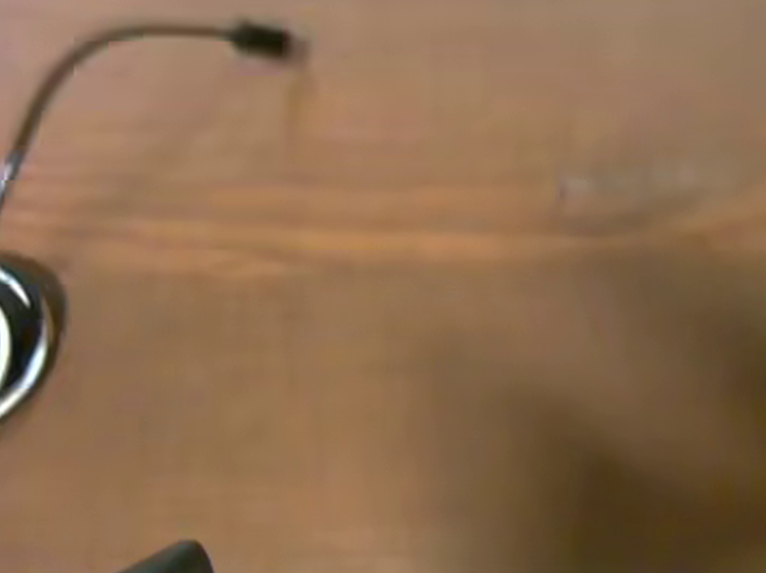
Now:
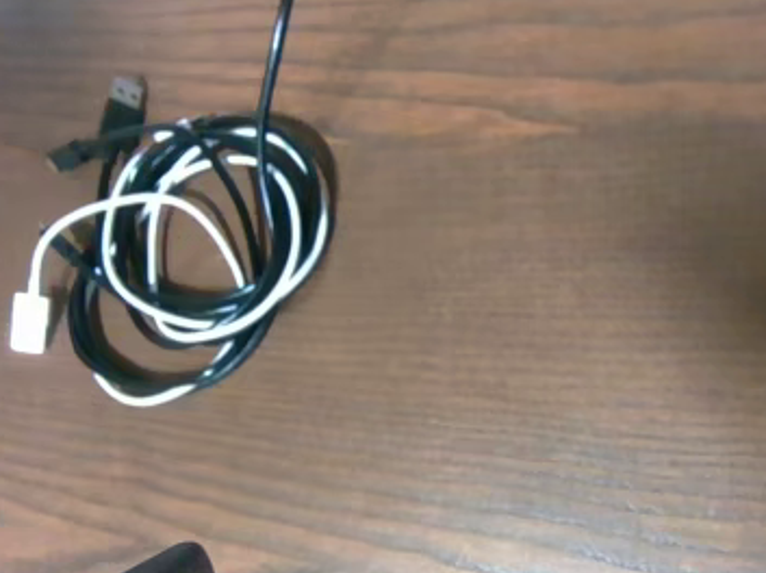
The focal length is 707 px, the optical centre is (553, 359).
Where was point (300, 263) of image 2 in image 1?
[1, 395]
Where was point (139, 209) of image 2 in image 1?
out of view
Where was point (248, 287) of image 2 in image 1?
out of view
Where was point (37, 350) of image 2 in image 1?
out of view
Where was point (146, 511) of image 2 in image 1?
out of view
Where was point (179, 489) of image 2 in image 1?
out of view
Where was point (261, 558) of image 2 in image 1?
out of view
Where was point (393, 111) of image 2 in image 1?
[137, 253]
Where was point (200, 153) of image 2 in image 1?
out of view
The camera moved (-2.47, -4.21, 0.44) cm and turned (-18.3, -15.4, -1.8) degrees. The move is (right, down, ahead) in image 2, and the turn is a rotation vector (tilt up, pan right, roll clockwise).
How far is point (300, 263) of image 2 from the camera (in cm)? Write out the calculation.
Same point in image 1: (1, 395)
Lens distortion: too large to triangulate
Depth ≈ 29.3 cm
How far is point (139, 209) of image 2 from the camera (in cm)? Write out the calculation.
Same point in image 1: out of view, so can't triangulate
Depth ≈ 31.5 cm
